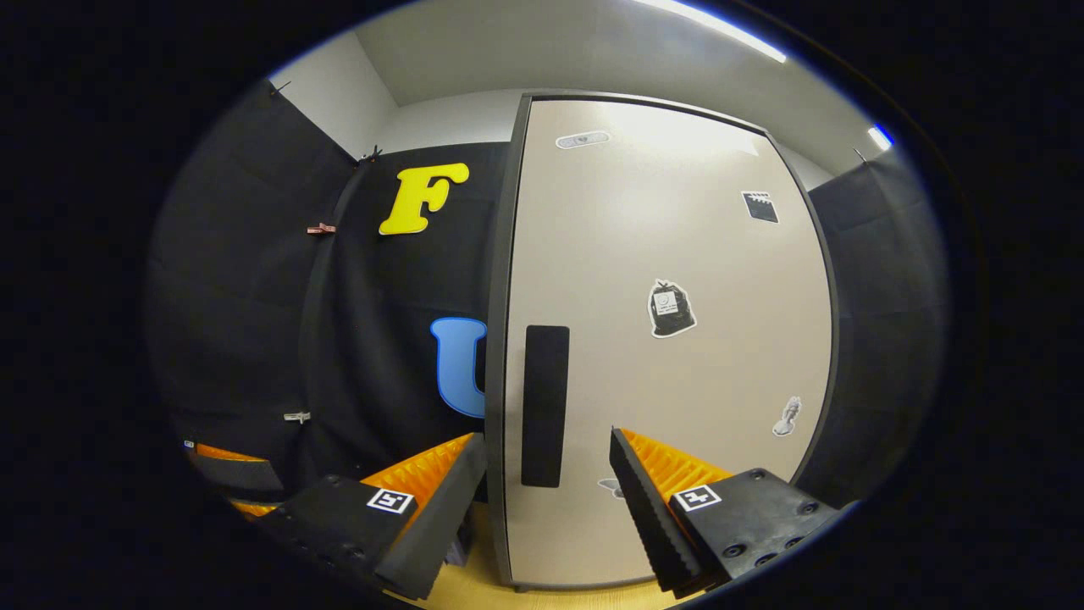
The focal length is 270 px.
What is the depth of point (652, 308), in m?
0.205
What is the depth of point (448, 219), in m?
0.777
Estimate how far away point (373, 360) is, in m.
0.717
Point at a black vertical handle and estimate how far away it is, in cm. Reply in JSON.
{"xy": [544, 407], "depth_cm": 19.9}
